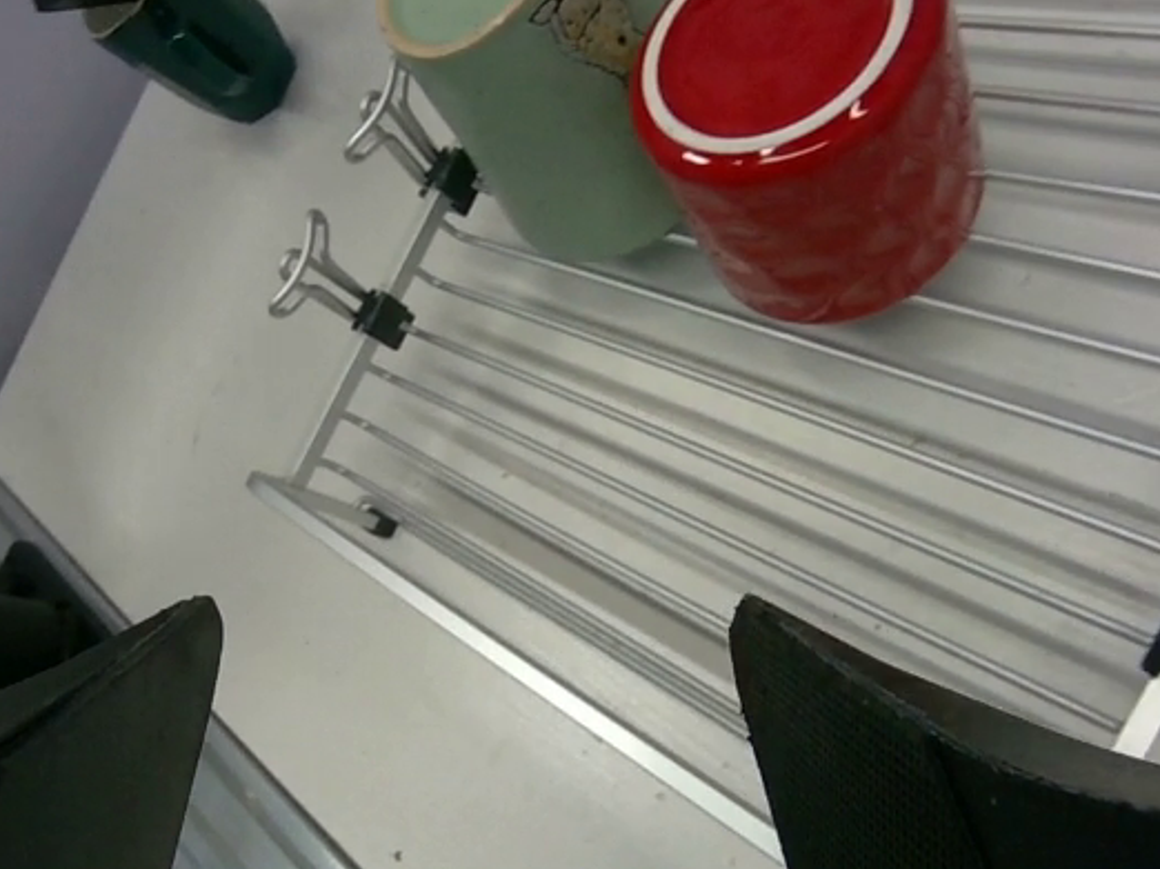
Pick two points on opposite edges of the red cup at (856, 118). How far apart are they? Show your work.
Physical span ≈ 8.2 cm
Opposite edges: (653, 159), (969, 96)
Apparent span = √((969 − 653)² + (159 − 96)²) = 322 px
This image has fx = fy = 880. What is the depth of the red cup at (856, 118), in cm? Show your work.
Depth = focal length × physical span / apparent span = 880 × 8.2 / 322 = 22.4 cm
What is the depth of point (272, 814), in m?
0.427
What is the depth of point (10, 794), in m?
0.085
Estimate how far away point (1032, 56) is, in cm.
31.1
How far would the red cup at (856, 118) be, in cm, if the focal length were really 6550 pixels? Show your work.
Depth = focal length × physical span / apparent span = 6550 × 8.2 / 322 = 166.8 cm
